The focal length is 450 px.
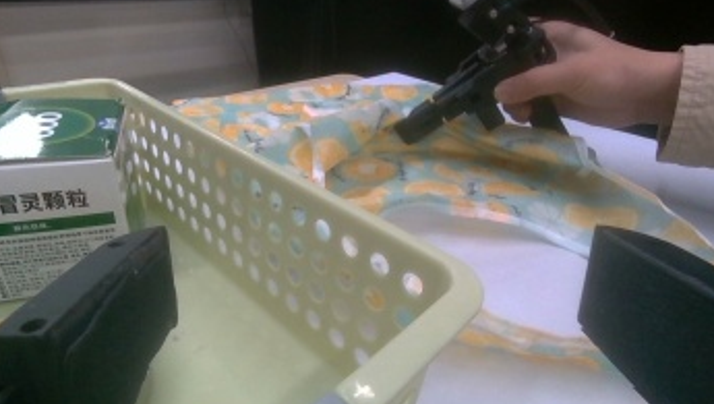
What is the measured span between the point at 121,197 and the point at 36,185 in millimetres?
36

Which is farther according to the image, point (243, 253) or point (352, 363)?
point (243, 253)

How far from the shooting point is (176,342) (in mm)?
207

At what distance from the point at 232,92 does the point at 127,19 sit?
45.1cm

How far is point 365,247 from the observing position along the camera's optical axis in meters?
0.167

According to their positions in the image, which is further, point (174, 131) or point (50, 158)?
point (174, 131)

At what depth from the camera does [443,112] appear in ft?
1.291

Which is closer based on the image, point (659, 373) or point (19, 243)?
point (659, 373)

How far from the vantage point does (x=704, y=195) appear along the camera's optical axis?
413 millimetres

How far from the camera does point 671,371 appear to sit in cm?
7.3

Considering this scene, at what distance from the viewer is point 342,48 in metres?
1.418

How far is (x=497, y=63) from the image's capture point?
0.357m

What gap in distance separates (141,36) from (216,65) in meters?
0.283

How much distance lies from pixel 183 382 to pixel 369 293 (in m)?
0.092

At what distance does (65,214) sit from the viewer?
0.206 metres

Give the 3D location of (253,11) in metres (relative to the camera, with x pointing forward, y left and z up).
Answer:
(1.468, 0.340, 0.622)

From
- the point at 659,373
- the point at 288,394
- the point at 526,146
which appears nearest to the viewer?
the point at 659,373

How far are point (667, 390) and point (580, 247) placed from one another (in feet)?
0.854

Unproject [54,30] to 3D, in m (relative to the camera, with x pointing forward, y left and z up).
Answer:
(1.241, 0.861, 0.490)

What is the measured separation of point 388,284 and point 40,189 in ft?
0.536

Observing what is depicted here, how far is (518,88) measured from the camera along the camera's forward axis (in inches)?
13.93

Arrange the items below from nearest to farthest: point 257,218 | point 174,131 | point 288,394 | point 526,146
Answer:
1. point 288,394
2. point 257,218
3. point 174,131
4. point 526,146

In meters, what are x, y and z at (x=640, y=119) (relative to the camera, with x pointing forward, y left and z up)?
(0.366, -0.223, 0.065)
